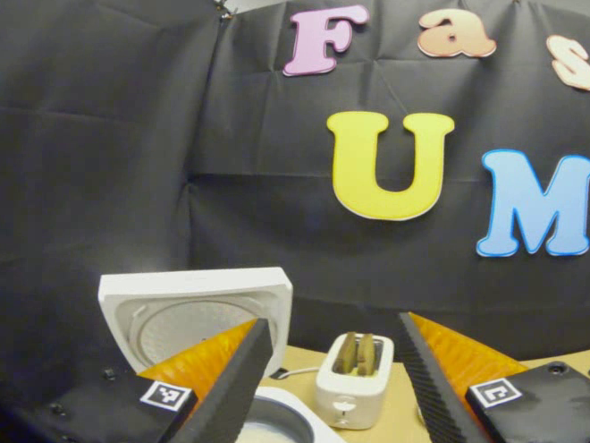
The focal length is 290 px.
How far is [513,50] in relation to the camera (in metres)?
0.521

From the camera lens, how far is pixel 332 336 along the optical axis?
843 millimetres

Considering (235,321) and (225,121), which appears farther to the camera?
(225,121)

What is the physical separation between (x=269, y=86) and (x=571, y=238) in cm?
110.9

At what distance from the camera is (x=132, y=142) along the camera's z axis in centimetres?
76.7

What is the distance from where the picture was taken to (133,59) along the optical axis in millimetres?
683

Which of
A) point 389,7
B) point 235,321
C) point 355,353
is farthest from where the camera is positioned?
point 389,7

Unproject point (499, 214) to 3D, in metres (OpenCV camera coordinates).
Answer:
(0.532, -0.009, 0.609)

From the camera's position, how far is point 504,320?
24.19 inches

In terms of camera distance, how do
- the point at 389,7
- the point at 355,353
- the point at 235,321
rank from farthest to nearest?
the point at 389,7, the point at 355,353, the point at 235,321

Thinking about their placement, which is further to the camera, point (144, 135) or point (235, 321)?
point (144, 135)

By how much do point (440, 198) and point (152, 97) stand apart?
38.05 inches

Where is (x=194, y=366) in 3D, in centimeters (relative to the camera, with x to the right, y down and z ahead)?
(-4.4, 7.0, 10.1)

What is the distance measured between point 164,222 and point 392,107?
84.1 cm

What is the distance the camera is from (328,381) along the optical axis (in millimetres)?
478

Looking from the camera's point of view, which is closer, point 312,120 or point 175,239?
point 312,120

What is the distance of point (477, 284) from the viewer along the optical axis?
0.649 meters

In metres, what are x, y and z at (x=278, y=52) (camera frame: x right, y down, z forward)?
(-0.080, -0.693, 0.871)

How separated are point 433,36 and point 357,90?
347 millimetres

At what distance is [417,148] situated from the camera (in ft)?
2.291

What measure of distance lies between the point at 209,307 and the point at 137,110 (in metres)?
0.768

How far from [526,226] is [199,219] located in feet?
3.394

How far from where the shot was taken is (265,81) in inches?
35.25
